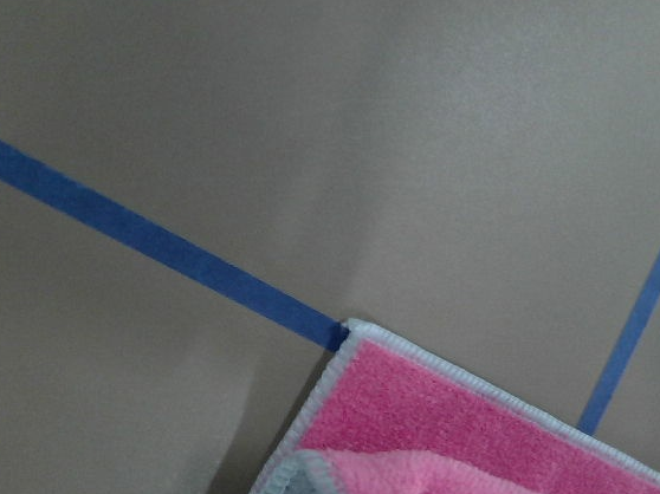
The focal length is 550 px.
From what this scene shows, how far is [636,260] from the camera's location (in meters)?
0.223

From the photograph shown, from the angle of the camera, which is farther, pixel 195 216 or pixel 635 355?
pixel 635 355

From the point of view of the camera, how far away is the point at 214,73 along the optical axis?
0.573 feet

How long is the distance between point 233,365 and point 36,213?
7.6cm

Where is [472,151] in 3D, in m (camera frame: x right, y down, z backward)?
(0.052, -0.035, -0.200)

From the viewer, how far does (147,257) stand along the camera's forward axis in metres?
0.173

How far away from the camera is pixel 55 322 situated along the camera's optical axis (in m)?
0.168

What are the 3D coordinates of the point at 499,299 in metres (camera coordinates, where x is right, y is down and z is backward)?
(0.065, 0.020, -0.208)

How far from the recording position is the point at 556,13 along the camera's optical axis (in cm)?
20.5

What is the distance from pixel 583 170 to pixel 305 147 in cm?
11.1

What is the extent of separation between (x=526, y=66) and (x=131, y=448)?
192mm

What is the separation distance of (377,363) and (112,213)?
0.332 feet

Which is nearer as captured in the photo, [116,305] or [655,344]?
[116,305]

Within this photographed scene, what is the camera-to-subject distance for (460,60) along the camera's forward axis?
0.196m

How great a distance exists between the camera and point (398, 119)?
19.2 centimetres

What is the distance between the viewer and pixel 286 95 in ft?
0.594

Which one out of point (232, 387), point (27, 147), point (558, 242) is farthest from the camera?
point (558, 242)

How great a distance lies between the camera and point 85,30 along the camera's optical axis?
164 mm

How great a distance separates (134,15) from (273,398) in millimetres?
129

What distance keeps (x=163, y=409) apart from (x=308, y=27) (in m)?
0.133

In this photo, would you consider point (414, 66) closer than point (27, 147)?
No

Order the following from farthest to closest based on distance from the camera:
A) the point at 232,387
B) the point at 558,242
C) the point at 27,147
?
the point at 558,242 > the point at 232,387 > the point at 27,147

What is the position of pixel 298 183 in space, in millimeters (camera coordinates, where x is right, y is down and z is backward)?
(-10, -21, -184)
